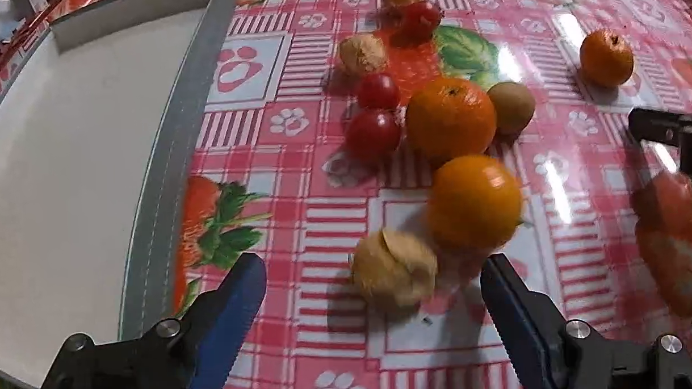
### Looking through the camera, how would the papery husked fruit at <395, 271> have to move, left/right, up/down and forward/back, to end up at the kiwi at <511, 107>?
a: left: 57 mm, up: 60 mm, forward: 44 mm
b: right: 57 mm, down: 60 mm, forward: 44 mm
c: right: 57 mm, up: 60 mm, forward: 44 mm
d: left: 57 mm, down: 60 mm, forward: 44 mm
c

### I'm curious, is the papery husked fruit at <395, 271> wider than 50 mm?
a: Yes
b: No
b

